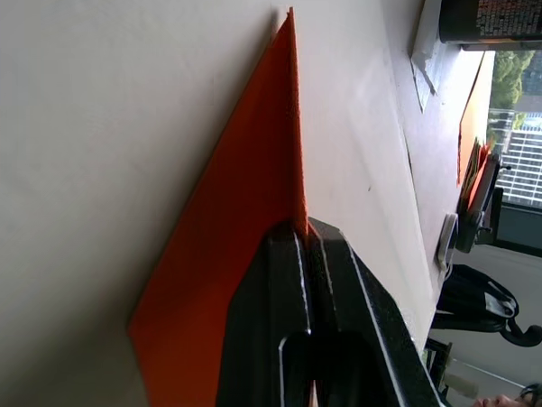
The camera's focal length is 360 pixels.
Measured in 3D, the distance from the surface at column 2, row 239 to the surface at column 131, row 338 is 38 millimetres.
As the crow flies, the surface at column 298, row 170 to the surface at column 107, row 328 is 59 millimetres.
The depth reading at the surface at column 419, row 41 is 207 millimetres.
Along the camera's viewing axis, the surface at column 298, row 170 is 91 millimetres out.
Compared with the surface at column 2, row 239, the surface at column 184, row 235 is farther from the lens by 28 millimetres.
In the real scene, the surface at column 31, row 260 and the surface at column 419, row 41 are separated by 221 millimetres, point to point.
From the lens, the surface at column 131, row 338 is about 85 millimetres away.
